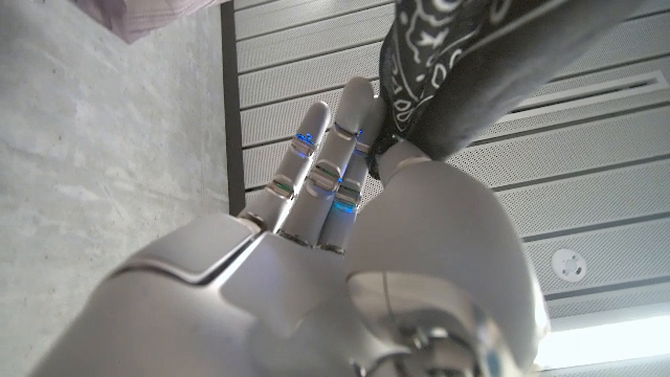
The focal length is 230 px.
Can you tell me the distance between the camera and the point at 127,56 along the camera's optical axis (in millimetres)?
678

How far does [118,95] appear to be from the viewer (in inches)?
24.78

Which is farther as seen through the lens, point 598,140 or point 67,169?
point 598,140

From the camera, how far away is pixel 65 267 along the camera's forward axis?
1.504 feet

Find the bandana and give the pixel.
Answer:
(472, 63)

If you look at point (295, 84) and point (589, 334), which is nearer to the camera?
point (589, 334)

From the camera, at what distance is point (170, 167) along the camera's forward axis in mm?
761

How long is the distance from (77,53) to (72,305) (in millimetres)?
524

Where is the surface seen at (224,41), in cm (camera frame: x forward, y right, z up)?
(127.2, -62.6, 78.6)

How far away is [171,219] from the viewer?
0.731 meters

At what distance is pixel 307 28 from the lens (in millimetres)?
1241

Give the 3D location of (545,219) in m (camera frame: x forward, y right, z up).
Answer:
(0.905, 0.804, -0.081)

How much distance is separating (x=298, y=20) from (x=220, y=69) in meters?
0.485

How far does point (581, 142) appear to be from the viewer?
0.950m

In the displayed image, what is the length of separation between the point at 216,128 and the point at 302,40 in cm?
62.1

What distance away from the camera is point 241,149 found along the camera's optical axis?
111.6cm

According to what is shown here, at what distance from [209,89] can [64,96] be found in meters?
0.617

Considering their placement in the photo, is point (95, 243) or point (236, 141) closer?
point (95, 243)
